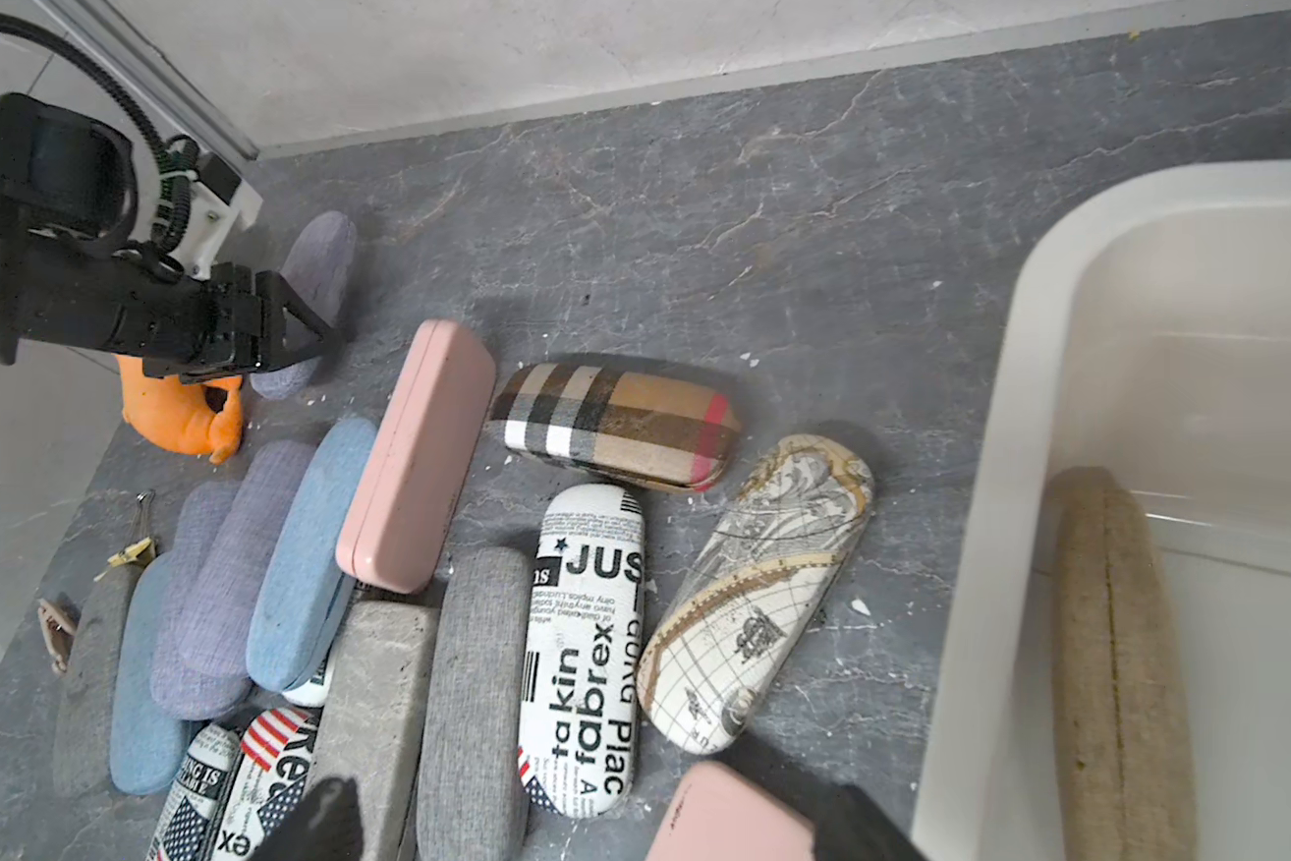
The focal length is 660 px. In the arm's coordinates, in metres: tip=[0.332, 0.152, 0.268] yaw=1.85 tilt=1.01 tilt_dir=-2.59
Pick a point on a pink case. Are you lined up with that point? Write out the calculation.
Pink case: at (404, 504)
Where the gripper would land, going straight down: (811, 814)
Error right in the image ≈ -0.209 m
Error up in the image ≈ 0.150 m
Image right, in the arm's axes = (cos(yaw), sin(yaw)) = (cos(1.85), sin(1.85)) = (-0.276, 0.961)
Image up, in the arm's axes = (-sin(yaw), cos(yaw)) = (-0.961, -0.276)
Move = error right * image right + error up * image up = -0.209 * (-0.276, 0.961) + 0.150 * (-0.961, -0.276) = (-0.086, -0.242) m
Target = tip + move = (0.332, 0.152) + (-0.086, -0.242) = (0.246, -0.090) m
Length of the move = sqrt((-0.086)^2 + (-0.242)^2) = 0.257 m
Lined up (within 0.02 m)? 0.257 >= 0.02, so no
